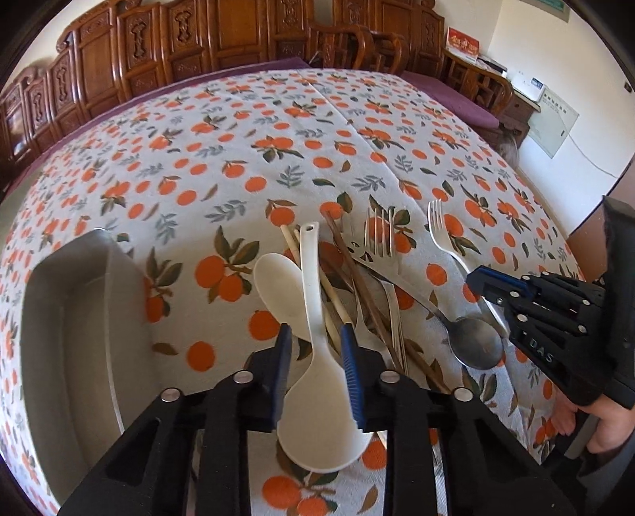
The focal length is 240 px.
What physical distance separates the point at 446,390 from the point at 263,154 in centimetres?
28.0

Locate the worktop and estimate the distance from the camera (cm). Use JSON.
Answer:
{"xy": [238, 167], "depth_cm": 23.2}

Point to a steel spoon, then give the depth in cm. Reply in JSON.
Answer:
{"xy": [476, 341], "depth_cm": 15.0}

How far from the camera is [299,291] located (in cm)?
15.9

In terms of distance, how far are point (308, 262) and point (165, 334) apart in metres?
0.114

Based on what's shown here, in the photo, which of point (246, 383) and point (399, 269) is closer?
point (246, 383)

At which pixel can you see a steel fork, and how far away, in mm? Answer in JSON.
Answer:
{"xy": [379, 234], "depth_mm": 202}

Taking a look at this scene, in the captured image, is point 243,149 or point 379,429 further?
point 243,149

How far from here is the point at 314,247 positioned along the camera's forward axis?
0.160 meters

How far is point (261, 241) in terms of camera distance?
0.619ft

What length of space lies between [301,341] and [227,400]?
92 mm

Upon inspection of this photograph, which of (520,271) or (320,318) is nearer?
(320,318)

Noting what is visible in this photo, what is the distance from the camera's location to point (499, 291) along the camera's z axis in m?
0.148

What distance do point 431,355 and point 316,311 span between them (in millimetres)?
90

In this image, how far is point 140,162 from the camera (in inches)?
9.32

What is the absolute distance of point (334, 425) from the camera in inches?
4.35

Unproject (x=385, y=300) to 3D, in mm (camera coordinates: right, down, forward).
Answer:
(50, 22, 172)

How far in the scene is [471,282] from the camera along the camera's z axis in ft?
0.575

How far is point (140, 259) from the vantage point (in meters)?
0.171

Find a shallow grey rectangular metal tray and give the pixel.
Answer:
(79, 318)

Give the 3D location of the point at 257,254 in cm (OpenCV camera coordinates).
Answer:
(-4.6, -1.2, 18.3)
